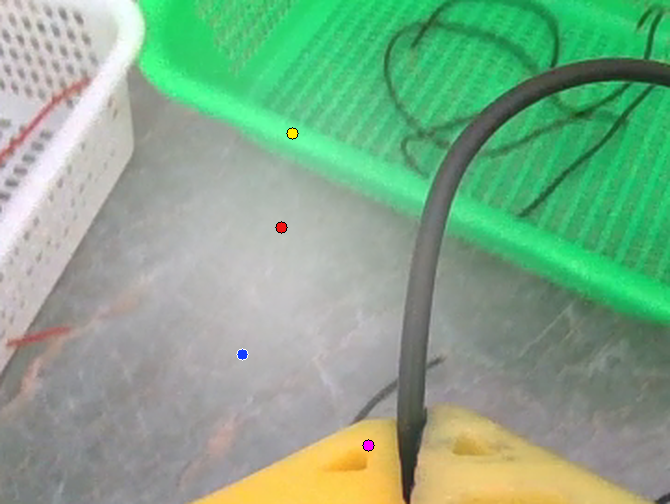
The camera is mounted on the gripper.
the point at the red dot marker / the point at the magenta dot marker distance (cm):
36.1
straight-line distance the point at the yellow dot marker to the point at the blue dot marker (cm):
13.1
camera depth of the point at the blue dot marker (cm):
41.1
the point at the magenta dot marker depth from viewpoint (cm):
8.4
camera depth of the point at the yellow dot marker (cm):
34.9
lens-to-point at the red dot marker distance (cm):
44.1
